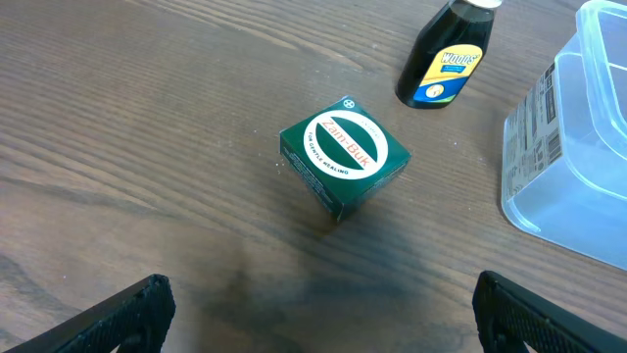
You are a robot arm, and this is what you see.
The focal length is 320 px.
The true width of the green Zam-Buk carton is 2.6in.
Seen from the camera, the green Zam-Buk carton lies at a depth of 8.0in.
